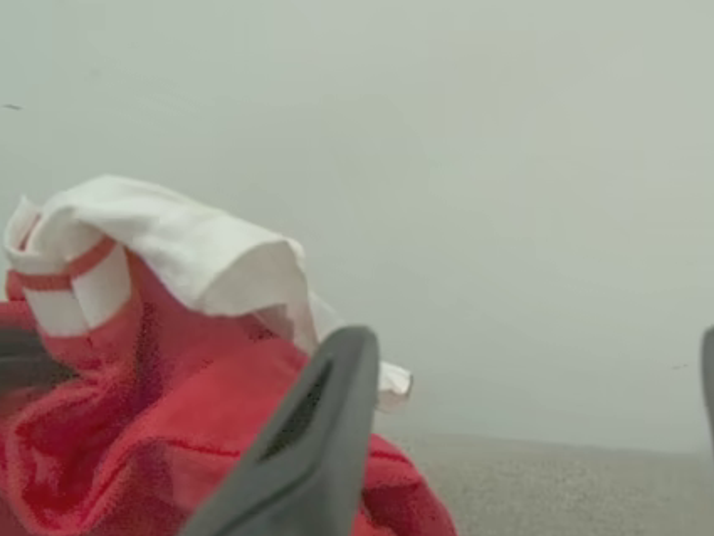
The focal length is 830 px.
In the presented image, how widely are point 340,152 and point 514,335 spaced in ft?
0.581

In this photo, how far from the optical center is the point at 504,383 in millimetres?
595

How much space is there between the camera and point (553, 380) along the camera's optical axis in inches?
22.84

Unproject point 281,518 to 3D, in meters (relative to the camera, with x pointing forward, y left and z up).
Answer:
(0.082, 0.007, -0.024)

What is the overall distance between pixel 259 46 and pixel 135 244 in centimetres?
42.7

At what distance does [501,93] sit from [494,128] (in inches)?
0.92

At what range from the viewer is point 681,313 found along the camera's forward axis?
0.531 metres

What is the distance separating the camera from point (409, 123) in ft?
1.847

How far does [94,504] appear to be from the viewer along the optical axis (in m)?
0.191

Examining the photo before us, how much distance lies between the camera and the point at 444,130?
21.86 inches

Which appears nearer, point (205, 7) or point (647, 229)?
point (647, 229)

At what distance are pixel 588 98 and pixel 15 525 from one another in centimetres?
41.3

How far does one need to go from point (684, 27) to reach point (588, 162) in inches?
4.02

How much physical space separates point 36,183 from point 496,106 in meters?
0.365

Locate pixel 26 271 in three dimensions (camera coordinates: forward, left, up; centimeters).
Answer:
(19.1, 6.8, -0.1)

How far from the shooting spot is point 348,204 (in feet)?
1.958

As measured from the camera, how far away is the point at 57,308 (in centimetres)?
19.2

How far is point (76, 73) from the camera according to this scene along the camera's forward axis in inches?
25.41

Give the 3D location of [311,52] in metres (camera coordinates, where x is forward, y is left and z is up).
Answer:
(0.574, 0.028, 0.144)
